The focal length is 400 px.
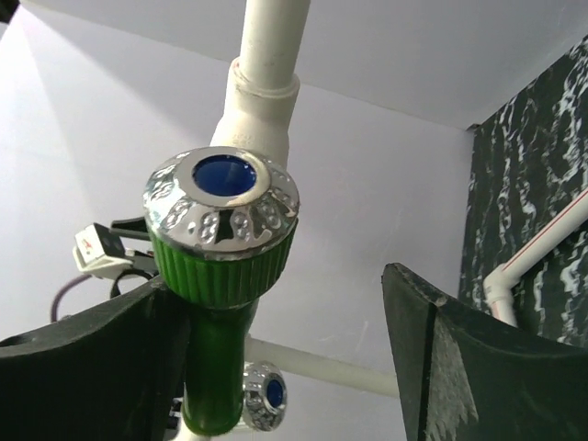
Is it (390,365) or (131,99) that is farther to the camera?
(131,99)

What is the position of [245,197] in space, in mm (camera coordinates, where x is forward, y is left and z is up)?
(99, 12, 6)

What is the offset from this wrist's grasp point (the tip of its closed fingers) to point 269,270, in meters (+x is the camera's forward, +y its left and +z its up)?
(-0.043, 0.005, 0.006)

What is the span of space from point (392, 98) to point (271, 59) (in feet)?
2.29

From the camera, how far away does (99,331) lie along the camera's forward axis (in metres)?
0.08

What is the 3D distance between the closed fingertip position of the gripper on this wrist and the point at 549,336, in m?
0.46

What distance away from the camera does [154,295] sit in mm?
109

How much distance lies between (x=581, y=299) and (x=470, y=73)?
16.95 inches

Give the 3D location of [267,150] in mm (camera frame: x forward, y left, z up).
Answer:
(182, 12, 32)

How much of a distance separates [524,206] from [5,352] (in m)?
0.64

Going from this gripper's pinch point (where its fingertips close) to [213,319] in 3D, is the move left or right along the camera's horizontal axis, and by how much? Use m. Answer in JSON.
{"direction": "left", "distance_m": 0.022}

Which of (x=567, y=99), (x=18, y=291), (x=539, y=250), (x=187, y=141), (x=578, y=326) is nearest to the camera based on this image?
(x=578, y=326)

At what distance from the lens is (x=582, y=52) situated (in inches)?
21.04

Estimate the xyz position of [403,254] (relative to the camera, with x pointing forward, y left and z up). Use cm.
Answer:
(76.8, -21.4, -6.5)

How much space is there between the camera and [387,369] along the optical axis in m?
0.71

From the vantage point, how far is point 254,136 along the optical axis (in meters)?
0.18

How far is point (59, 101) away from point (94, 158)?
134 millimetres

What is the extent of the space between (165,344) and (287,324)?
60.9cm

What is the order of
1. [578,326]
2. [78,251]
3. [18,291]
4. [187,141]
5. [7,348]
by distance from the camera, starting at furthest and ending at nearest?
[187,141] → [18,291] → [578,326] → [78,251] → [7,348]

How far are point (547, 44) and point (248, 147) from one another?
0.61 metres

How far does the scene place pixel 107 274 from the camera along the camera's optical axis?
0.39 metres

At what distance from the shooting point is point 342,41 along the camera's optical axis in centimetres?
69.7

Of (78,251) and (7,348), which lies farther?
(78,251)

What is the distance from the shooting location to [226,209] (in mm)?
96

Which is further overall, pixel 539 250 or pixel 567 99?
pixel 567 99

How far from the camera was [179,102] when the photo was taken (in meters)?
0.80

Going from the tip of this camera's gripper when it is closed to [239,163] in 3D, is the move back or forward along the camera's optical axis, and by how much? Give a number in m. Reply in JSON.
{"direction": "back", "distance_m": 0.042}
